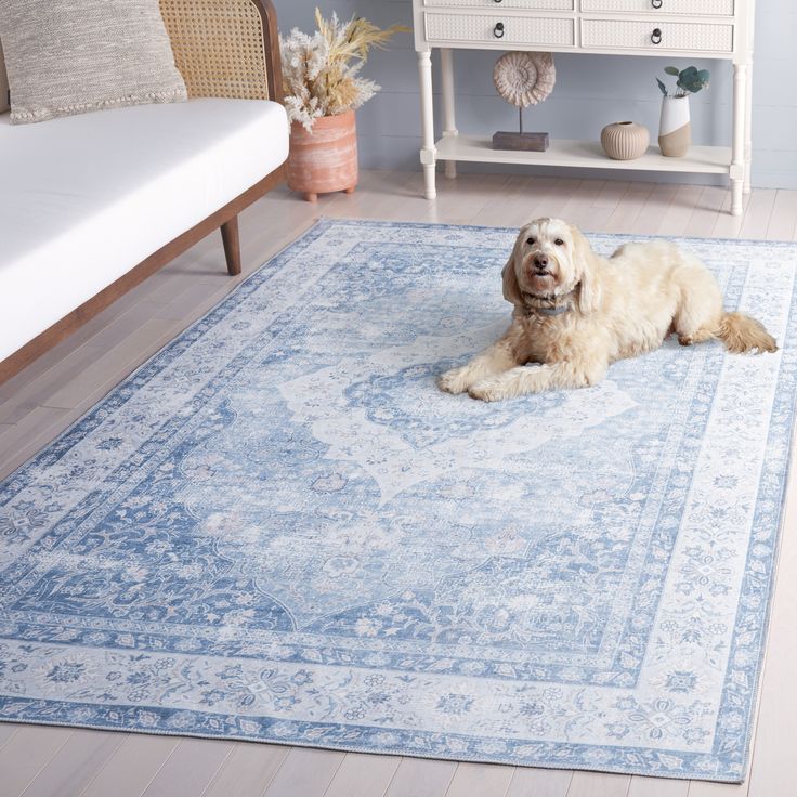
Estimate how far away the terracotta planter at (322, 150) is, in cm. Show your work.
Edges: (317, 119), (316, 200)
Real size ≈ 28.6 cm
Size in the image = √((317 − 316)² + (200 − 119)²) = 81 px
Focal length ≈ 1240 px
Distance from the camera = focal length × real size ÷ size in the image = 1240 × 28.6 ÷ 81 = 437.8 cm
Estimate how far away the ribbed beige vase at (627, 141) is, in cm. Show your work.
Edges: (600, 141), (649, 141)
Real size ≈ 16.5 cm
Size in the image = 649 − 600 = 49 px
Distance from the camera = focal length × real size ÷ size in the image = 1240 × 16.5 ÷ 49 = 417.6 cm
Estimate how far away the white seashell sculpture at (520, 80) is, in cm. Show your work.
Edges: (493, 79), (556, 79)
Real size ≈ 21.4 cm
Size in the image = 556 − 493 = 63 px
Distance from the camera = focal length × real size ÷ size in the image = 1240 × 21.4 ÷ 63 = 421.2 cm
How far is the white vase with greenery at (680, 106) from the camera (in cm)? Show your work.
Edges: (682, 68), (682, 156)
Real size ≈ 29.1 cm
Size in the image = 156 − 68 = 88 px
Distance from the camera = focal length × real size ÷ size in the image = 1240 × 29.1 ÷ 88 = 410.0 cm
